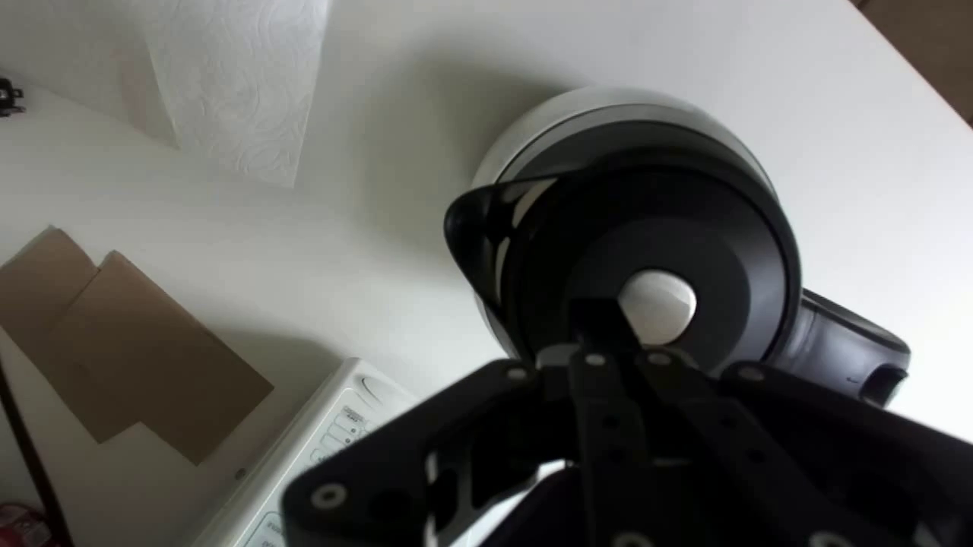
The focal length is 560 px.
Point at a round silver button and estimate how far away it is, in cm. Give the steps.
Pixel: (659, 304)
Opposite edges: (641, 272), (678, 337)
Size in pixels = sqrt((678 - 641)^2 + (337 - 272)^2) = 75 px
True size: about 2.6 cm
Distance = focal length * true size / size in pixels = 560 * 2.6 / 75 = 19.4 cm
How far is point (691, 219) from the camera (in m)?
0.184
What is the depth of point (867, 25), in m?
0.360
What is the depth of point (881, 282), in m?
0.405
